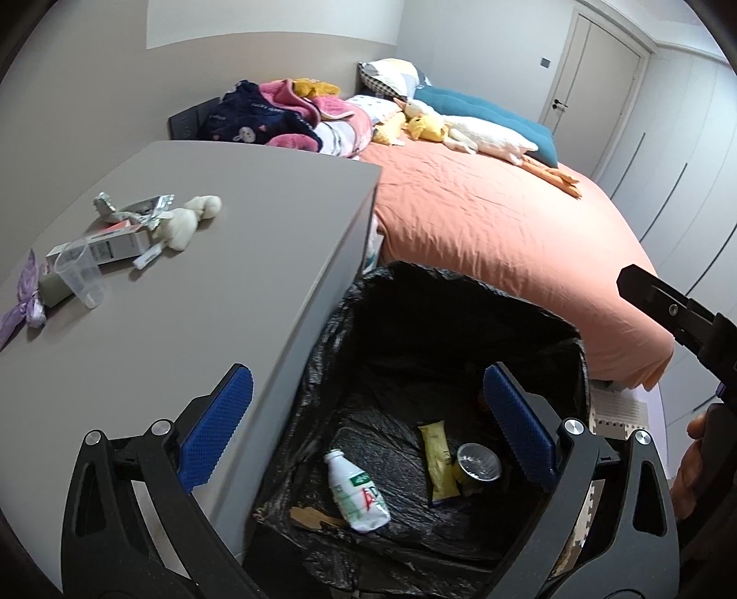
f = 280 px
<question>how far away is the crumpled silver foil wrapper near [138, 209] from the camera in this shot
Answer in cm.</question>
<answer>24.4 centimetres</answer>
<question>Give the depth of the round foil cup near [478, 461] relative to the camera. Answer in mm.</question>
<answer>387 millimetres</answer>
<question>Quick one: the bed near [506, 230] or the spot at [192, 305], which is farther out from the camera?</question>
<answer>The bed near [506, 230]</answer>
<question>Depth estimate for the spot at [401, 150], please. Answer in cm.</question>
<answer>112.4 centimetres</answer>
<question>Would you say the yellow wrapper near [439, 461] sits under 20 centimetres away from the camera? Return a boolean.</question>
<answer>False</answer>
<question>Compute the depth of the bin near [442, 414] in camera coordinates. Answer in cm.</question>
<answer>45.3 centimetres</answer>
